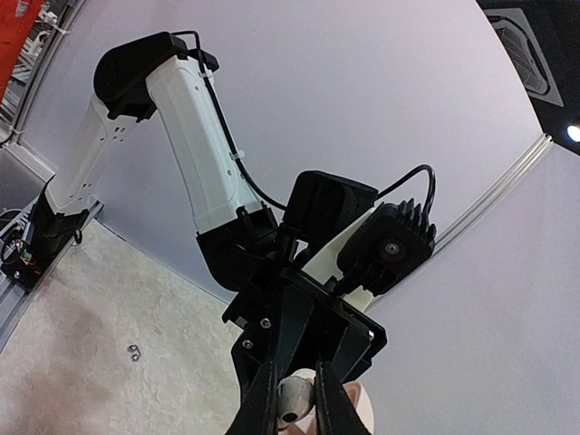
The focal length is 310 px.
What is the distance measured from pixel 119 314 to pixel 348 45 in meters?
0.670

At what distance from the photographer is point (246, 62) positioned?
20.81 inches

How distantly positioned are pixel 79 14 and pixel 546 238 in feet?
3.641

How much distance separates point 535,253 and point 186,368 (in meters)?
0.784

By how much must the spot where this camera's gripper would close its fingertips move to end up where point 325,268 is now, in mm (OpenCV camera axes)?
(21, -19, 105)

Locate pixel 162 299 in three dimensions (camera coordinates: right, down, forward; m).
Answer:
(-0.276, 0.178, 0.610)

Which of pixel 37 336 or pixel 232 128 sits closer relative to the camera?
pixel 37 336

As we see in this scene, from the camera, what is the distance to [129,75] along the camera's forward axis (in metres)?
0.273

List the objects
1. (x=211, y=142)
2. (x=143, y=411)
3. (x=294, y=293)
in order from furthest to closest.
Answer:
(x=143, y=411) > (x=211, y=142) > (x=294, y=293)

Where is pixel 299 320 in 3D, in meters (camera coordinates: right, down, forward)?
(0.004, 0.055, 0.159)

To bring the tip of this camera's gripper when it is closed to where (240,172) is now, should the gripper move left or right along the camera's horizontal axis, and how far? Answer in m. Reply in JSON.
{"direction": "left", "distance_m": 0.050}

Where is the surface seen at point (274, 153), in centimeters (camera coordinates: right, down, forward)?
(-3.5, -12.9, 62.6)

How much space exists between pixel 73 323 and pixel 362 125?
2.174 ft

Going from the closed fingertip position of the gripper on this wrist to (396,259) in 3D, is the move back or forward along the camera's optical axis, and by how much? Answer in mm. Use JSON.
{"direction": "forward", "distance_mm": 59}

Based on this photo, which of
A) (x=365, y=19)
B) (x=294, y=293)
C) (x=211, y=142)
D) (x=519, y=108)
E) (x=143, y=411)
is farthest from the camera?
(x=519, y=108)

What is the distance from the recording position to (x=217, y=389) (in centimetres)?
54.1

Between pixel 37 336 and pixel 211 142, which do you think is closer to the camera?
pixel 211 142

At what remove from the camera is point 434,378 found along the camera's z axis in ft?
1.882

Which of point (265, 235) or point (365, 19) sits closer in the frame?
point (265, 235)

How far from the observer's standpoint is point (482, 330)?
0.556 meters

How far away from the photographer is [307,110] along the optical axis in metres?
0.586

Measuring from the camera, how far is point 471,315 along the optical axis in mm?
598

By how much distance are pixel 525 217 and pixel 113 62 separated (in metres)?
0.862

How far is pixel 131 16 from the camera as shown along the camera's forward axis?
452mm

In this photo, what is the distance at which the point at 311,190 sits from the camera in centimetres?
25.4

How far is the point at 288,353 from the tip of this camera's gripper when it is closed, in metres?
0.049

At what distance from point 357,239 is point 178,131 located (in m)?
0.210
